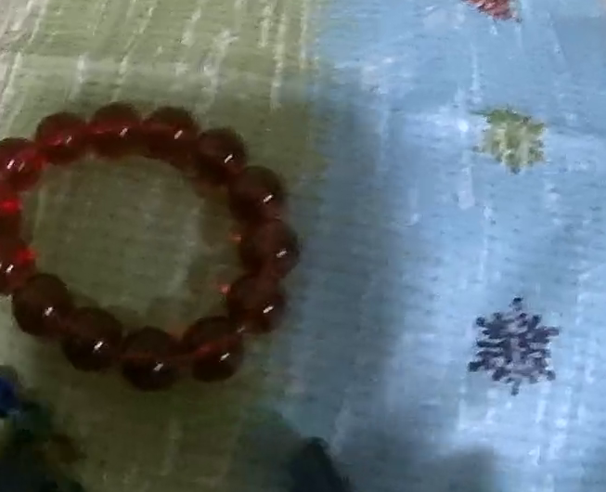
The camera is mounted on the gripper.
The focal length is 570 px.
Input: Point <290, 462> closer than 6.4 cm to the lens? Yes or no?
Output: No.
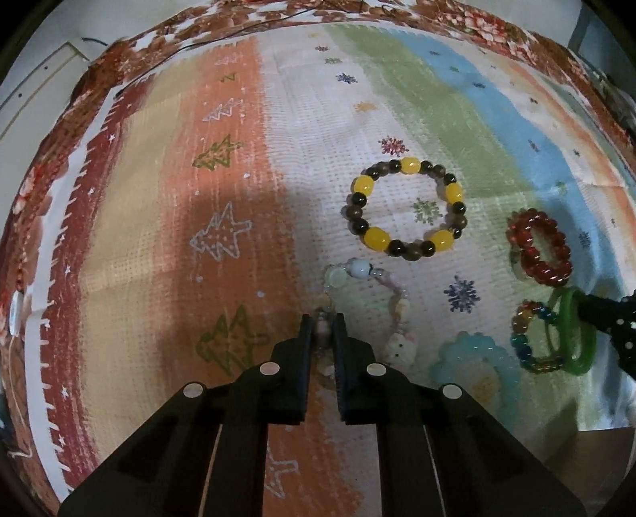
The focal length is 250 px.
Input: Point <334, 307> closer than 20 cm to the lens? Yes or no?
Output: Yes.
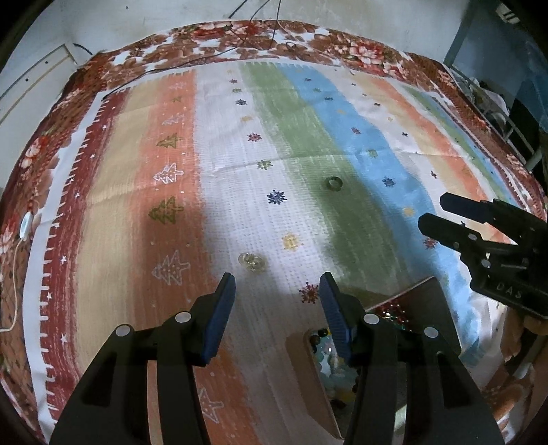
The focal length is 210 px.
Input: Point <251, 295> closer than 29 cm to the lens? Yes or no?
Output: Yes.
